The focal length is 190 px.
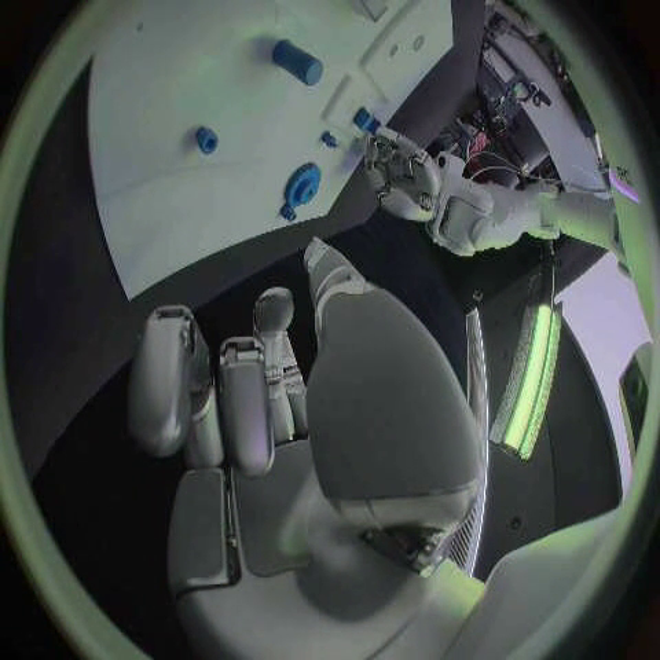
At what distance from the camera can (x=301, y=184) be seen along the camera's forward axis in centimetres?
22.9

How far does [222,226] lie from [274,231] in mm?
125

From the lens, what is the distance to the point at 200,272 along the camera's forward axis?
0.711 ft

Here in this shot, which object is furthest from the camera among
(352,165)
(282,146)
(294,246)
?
(294,246)

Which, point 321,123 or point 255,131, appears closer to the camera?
point 255,131

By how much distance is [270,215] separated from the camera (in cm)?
24.8

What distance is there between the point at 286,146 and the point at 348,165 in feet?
0.565

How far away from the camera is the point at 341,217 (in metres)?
0.513

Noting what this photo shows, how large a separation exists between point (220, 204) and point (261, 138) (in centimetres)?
6.9

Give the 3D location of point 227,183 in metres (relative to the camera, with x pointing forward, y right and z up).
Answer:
(0.146, -0.095, 0.116)

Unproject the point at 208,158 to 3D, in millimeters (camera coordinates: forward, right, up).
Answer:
(106, -93, 111)

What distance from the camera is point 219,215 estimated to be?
170mm

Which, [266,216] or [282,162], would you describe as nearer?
[282,162]

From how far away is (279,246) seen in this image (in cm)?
36.3

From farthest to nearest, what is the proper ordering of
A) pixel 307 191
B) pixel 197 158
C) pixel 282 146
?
pixel 307 191
pixel 282 146
pixel 197 158

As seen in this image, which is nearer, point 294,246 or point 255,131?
point 255,131

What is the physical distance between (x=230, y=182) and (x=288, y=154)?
0.245 feet

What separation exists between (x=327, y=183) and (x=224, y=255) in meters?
0.204

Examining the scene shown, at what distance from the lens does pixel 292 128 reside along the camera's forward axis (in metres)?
0.146

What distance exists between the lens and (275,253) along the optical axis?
1.234 feet

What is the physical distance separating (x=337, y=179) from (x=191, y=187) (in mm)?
267

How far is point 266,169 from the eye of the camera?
0.171 meters

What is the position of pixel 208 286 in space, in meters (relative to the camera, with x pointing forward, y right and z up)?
(0.259, -0.186, 0.056)
